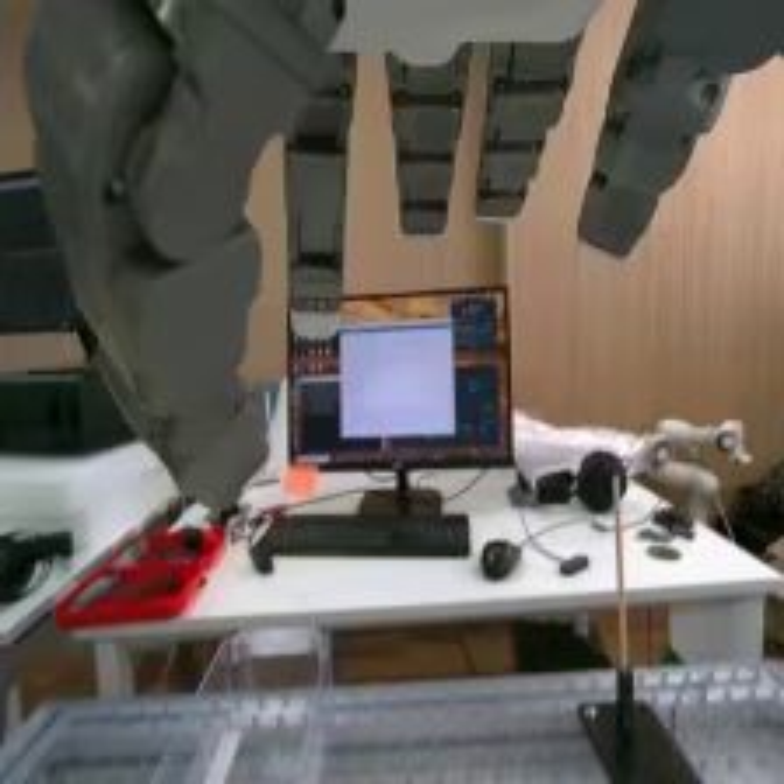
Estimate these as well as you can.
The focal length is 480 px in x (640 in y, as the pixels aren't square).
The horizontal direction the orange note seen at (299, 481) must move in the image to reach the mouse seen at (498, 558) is right.
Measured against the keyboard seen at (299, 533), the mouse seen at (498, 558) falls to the right in the image.
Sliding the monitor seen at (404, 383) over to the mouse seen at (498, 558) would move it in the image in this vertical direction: down.
